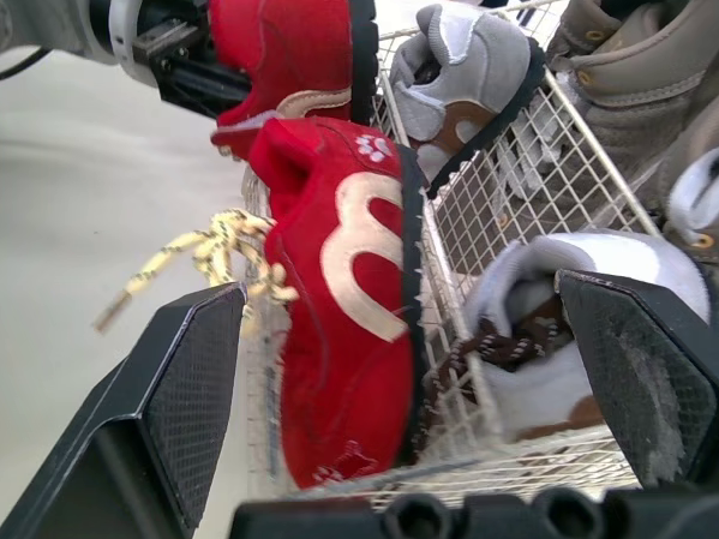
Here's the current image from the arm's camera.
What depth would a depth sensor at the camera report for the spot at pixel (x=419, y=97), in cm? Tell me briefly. Maybe 23 cm.
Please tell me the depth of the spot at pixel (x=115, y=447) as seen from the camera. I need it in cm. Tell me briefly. Around 6 cm.
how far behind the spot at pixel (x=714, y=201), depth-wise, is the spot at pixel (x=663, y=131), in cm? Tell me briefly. by 5 cm
